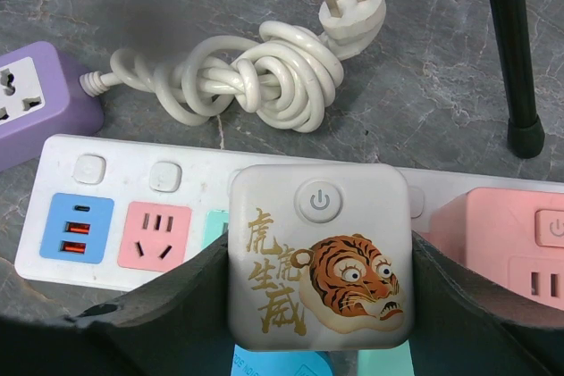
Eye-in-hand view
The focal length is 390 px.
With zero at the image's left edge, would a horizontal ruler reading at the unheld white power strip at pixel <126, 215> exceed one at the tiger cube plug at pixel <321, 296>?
no
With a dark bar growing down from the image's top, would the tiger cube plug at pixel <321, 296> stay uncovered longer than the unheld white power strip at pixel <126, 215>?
yes
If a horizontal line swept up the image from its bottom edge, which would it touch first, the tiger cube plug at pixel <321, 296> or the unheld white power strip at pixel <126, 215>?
the tiger cube plug
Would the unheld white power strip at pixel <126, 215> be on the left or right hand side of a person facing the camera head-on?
right
